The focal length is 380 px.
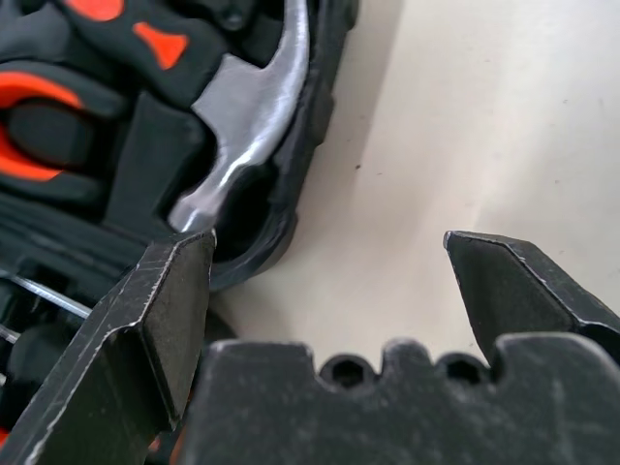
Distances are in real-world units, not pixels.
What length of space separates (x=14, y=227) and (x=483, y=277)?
7.31 inches

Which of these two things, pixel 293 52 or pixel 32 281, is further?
pixel 32 281

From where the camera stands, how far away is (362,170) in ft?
0.453

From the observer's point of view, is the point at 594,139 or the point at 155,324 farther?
the point at 594,139

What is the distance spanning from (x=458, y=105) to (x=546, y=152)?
0.032 metres

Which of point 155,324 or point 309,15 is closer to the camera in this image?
point 155,324

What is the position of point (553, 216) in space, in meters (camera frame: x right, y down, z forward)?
(0.080, -0.004, 0.122)

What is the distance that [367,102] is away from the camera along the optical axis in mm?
139

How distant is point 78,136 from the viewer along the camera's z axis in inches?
6.00

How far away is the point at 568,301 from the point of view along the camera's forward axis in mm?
62

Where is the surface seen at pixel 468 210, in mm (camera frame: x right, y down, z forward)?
(55, -6, 129)

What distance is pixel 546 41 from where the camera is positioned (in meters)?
0.126

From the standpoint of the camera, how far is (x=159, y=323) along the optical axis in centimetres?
6.3

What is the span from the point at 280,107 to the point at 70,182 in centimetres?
9.2

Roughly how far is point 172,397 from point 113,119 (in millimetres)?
122

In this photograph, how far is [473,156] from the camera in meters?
0.130

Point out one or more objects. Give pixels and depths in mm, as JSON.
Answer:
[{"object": "hammer", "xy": [253, 127], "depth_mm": 129}]

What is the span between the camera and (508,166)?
12.7 centimetres
